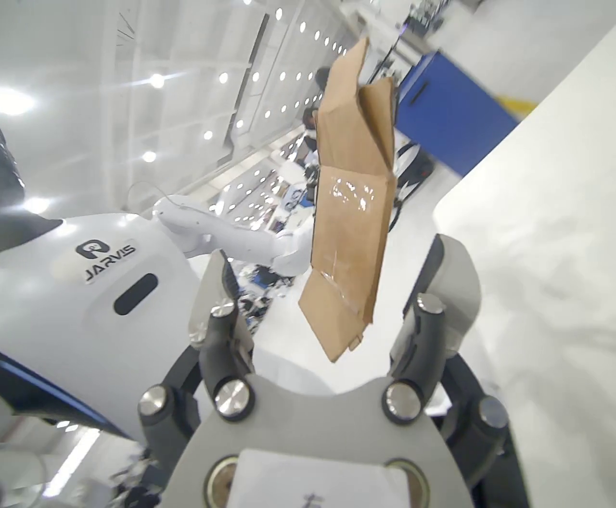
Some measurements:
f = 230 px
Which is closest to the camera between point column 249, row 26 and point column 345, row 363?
Point column 345, row 363

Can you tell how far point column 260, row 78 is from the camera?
5.65 metres

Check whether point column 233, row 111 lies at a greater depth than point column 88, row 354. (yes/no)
Yes

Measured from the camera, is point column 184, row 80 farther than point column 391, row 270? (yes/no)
Yes

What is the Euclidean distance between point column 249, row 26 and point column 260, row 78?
1.13 metres

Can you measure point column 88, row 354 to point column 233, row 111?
6.67 metres

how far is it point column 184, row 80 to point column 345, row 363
5.26 metres

